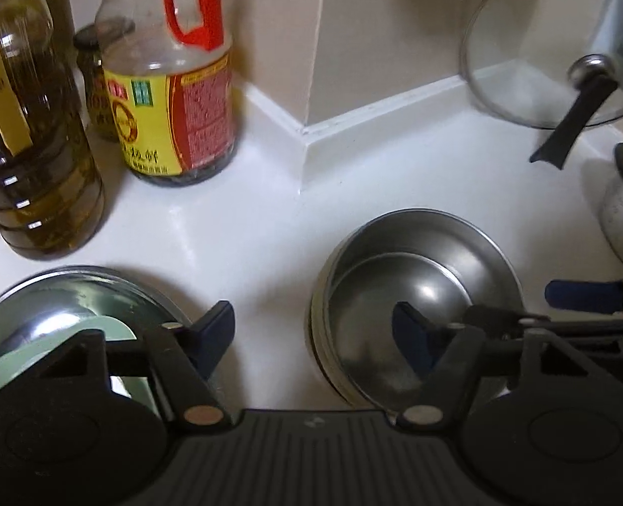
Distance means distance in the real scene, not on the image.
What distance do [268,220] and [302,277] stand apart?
2.40 inches

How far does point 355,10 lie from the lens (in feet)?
0.770

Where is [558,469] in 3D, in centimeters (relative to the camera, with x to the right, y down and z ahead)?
(3.9, 3.6, 4.2)

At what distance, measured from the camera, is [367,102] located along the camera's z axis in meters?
0.330

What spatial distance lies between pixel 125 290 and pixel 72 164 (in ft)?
0.358

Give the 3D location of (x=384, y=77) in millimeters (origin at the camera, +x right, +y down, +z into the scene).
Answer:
(69, -164, 318)

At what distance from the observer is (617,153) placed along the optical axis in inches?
12.77

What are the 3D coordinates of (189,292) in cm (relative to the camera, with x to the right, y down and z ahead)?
(-9.1, 3.1, 26.9)

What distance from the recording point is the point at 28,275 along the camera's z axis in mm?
253

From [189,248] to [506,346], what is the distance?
25.5cm

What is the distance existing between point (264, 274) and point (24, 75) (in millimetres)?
226

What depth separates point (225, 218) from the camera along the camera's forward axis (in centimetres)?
31.3

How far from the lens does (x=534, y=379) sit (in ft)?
0.218

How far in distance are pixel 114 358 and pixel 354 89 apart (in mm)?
292

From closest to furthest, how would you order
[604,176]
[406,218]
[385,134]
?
[406,218] < [385,134] < [604,176]

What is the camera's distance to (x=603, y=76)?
28.4 centimetres

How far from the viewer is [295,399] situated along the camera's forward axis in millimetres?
233

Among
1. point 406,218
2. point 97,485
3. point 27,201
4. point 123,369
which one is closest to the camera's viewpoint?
point 97,485

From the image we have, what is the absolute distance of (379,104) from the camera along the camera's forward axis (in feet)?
1.117

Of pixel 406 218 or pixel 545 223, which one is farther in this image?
pixel 545 223

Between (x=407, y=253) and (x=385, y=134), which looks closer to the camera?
(x=407, y=253)

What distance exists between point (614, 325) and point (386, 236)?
12.4 centimetres

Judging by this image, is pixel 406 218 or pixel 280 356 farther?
pixel 280 356
